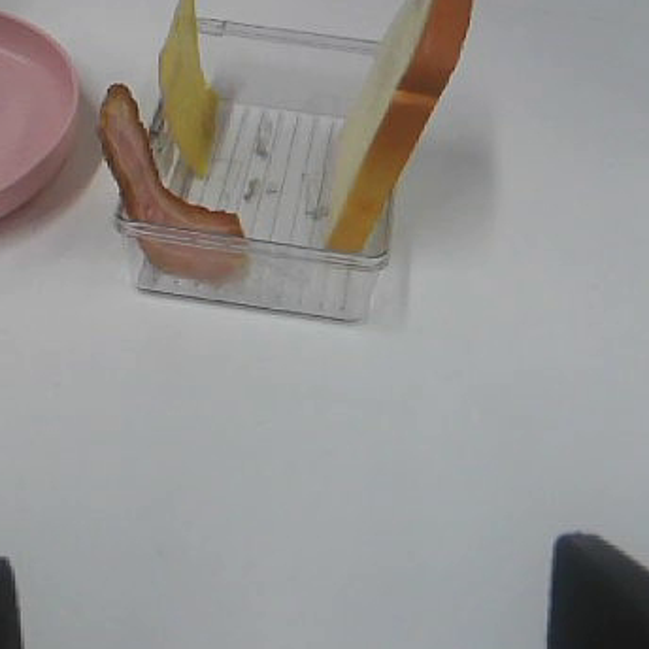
How far away from the viewer does the bacon strip sit?
A. 22.3 centimeters B. 45.3 centimeters
B
Does the ray from the fingers go within 3.2 centimeters of the bacon strip?
A. No B. Yes
A
